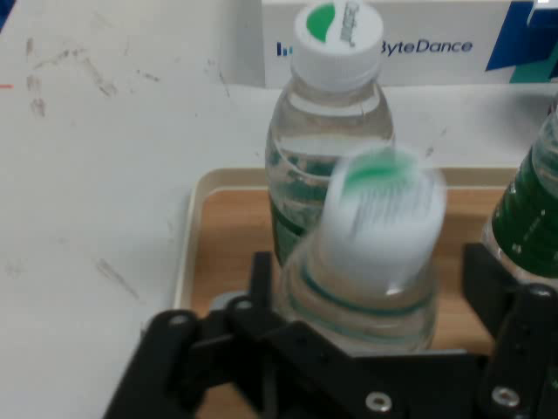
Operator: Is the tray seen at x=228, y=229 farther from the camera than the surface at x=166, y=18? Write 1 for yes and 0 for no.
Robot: 0
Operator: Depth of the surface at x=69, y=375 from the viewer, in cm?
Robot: 29.5 centimeters
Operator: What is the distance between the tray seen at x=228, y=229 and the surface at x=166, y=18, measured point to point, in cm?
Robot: 23.4 centimeters
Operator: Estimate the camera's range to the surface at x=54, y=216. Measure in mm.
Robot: 354 millimeters
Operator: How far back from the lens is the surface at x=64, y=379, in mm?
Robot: 293 millimeters
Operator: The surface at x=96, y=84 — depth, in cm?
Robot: 42.9 centimeters
